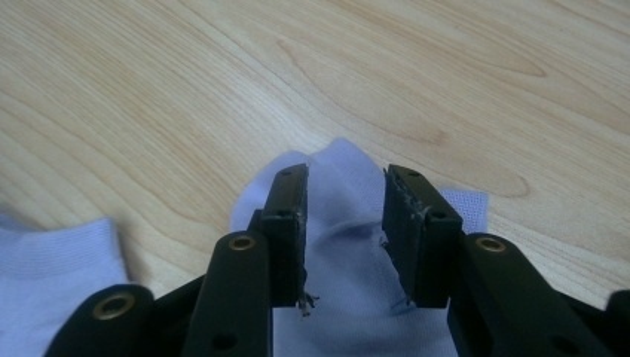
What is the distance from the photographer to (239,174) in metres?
0.142

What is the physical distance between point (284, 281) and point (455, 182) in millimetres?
97

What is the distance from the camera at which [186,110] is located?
0.155 m

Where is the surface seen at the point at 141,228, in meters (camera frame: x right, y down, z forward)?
(-0.072, 0.021, 0.135)

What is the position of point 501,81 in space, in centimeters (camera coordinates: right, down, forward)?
(9.3, -4.8, 15.9)

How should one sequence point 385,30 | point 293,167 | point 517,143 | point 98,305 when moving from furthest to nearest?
point 385,30
point 517,143
point 293,167
point 98,305

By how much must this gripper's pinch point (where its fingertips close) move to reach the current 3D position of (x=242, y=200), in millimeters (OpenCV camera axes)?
(-38, 3, 21)

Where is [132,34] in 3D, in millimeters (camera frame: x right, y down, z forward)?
(-97, -77, 172)

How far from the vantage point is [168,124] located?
152 millimetres

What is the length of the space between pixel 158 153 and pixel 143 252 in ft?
0.145

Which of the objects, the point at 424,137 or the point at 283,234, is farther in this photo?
the point at 424,137

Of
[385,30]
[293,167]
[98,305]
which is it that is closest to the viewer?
[98,305]

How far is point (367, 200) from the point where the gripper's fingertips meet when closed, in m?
0.014

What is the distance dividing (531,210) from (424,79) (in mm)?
77

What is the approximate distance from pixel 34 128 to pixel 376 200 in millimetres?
162

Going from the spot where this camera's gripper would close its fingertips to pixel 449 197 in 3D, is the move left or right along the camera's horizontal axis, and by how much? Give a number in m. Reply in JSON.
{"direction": "right", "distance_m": 0.041}

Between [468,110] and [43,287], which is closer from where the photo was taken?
[43,287]

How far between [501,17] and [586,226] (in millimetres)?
116

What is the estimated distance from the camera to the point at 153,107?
156 millimetres

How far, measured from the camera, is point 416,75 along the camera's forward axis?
0.161m

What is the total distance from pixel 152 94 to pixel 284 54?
0.069 m

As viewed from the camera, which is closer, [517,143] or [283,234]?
[283,234]

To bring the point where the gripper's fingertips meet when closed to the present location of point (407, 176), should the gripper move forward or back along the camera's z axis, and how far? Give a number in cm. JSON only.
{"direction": "back", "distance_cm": 2.1}

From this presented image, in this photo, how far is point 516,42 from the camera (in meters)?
0.167

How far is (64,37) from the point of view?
0.564ft

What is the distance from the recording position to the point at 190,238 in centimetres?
13.3

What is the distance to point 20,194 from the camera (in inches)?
5.53
